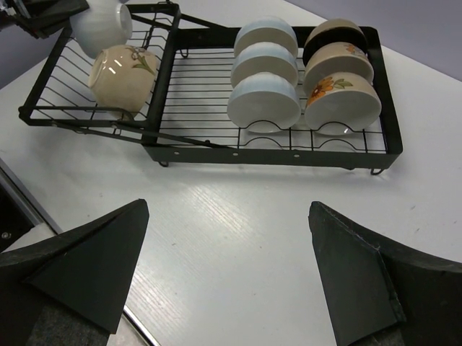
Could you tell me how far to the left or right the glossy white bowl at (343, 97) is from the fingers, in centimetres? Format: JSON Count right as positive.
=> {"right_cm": 16.1}
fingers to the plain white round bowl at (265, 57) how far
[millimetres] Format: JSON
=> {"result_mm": 362}
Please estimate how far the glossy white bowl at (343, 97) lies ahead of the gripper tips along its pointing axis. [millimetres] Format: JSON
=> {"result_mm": 270}
